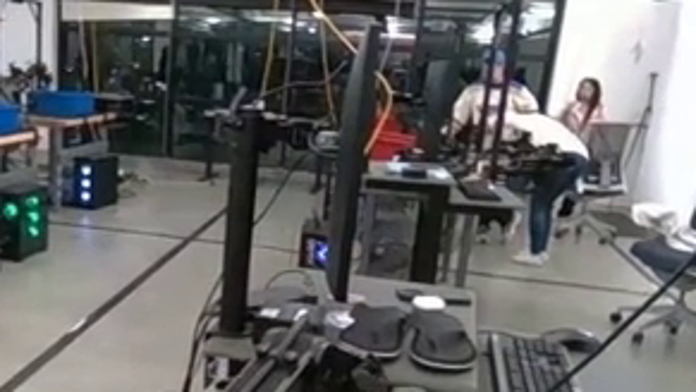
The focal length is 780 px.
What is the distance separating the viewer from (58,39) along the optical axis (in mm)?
6529

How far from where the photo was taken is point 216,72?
669.7 centimetres

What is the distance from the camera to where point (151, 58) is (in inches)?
262.20

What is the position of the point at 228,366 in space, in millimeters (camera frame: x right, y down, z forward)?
(-218, 309, 1368)

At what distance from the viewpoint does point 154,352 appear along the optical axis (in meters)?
3.89

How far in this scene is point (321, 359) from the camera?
589mm

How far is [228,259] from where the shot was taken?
52.99 inches

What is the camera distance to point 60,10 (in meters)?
6.53

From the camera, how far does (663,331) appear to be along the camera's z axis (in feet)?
17.07

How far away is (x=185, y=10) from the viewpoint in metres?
6.61
